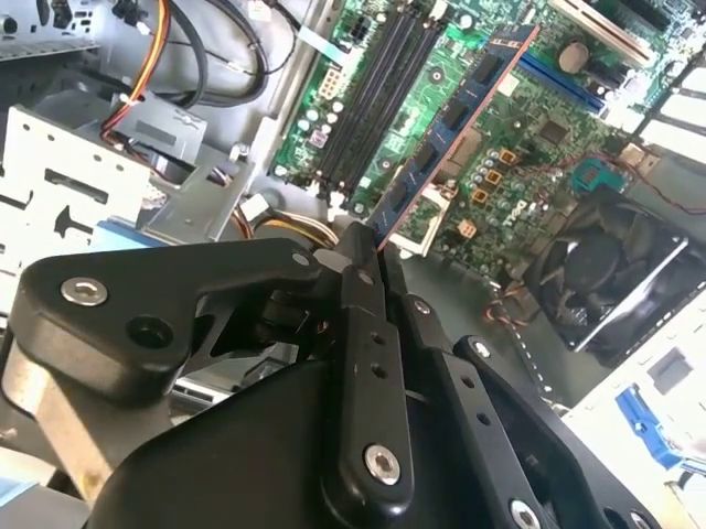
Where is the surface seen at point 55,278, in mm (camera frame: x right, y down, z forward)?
(-47, 2, 68)

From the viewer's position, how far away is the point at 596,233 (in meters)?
0.297

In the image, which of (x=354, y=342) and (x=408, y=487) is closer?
(x=408, y=487)

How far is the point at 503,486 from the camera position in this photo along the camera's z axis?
65 mm

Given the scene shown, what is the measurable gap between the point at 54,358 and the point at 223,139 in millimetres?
315

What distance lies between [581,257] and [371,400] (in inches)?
10.92

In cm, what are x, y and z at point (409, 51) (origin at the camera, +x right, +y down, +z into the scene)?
(4.1, -15.0, 30.5)

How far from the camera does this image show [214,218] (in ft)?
0.853

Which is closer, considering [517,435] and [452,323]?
[517,435]

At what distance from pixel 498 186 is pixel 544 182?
3.9 cm

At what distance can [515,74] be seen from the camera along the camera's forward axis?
1.049 feet

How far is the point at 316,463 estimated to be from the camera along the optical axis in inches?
2.59

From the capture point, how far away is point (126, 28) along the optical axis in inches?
12.15

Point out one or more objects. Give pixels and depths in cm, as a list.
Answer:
- ram [452, 126]: 14.1 cm

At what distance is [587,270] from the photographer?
0.291 m

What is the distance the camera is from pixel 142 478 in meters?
0.053

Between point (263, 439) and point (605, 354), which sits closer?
point (263, 439)

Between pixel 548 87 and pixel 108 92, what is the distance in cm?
31.1
